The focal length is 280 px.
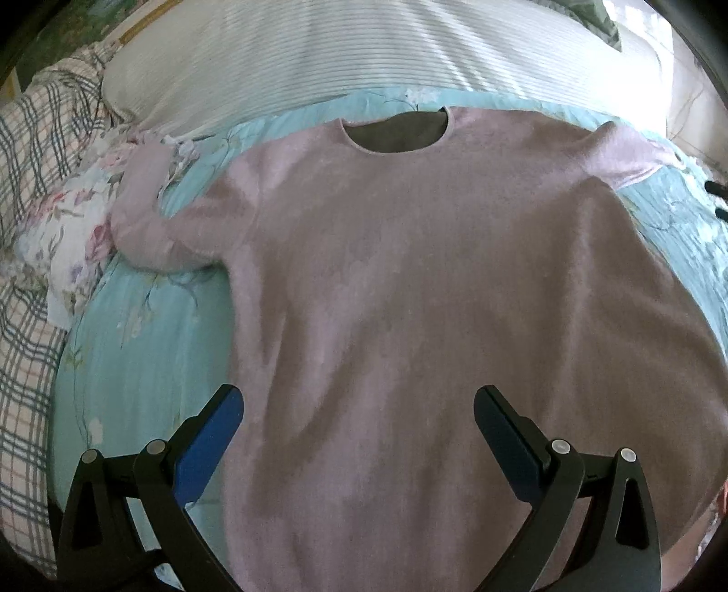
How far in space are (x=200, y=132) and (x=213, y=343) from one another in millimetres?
513

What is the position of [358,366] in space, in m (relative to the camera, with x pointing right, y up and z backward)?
(0.000, -0.037, -0.176)

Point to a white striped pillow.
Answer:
(296,59)

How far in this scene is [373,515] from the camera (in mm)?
117

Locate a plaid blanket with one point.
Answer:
[27,318]

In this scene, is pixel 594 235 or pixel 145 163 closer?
pixel 594 235

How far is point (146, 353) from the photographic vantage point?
23.7cm

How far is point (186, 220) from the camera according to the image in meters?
0.330

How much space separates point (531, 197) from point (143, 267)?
489mm

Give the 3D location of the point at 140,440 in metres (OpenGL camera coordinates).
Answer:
(-0.206, -0.125, -0.184)

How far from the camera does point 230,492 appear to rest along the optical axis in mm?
127

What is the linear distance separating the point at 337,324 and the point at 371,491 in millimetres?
111

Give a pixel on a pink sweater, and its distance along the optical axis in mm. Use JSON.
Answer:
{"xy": [409, 283], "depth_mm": 205}

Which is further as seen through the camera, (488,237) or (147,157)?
(147,157)

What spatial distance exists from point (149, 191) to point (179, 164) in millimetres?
86

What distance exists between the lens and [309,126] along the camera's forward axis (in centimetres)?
38.7

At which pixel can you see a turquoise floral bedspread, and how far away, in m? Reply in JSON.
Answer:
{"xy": [136, 345], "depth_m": 0.246}

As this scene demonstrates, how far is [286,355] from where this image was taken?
0.183 m

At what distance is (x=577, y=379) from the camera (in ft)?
0.461

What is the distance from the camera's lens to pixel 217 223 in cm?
26.5

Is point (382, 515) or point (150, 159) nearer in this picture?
point (382, 515)
